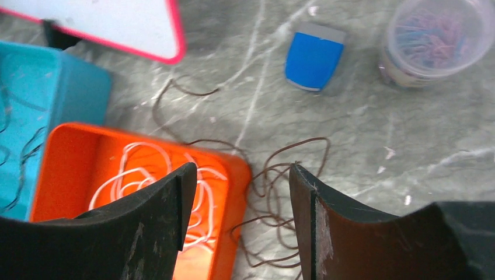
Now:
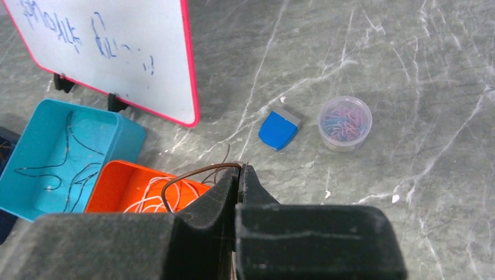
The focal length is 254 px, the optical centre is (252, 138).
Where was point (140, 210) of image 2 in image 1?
[119, 190]
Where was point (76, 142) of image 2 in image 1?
[17, 99]
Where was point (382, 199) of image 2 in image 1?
[478, 157]
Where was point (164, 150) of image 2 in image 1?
[141, 102]
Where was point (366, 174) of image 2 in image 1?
[452, 120]
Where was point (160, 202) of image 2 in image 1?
[143, 177]
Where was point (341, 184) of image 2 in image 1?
[411, 137]
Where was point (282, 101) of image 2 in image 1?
[313, 14]
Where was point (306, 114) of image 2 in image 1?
[351, 32]
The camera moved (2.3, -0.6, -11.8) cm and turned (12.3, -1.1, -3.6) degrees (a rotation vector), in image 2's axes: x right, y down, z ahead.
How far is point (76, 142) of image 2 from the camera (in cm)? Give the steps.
In image 1: (17, 99)
Lens distortion: small
Without the rotation = (17, 99) rotated by (-12.3, 1.1, 3.6) degrees = (31, 140)
Shift in x = 31 − 76 = -45 px
Pixels from centre = 31 − 252 = -221 px
Depth = (focal length × move right − pixels from centre × move ahead) / shift = (254 × 2.3 − (-221) × (-11.8)) / (-45) = (584.2 − 2607.8) / (-45) = -2023.6 / (-45) = 45.0 cm
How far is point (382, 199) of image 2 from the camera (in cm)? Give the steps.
In image 1: (478, 157)
Lens distortion: small
Without the rotation = (478, 157) rotated by (-12.3, 1.1, 3.6) degrees = (494, 230)
Shift in x = 494 − 382 = 112 px
Pixels from centre = 494 − 252 = 242 px
Depth = (focal length × move right − pixels from centre × move ahead) / shift = (254 × 2.3 − 242 × (-11.8)) / 112 = (584.2 − (-2855.6)) / 112 = 3439.8 / 112 = 30.7 cm
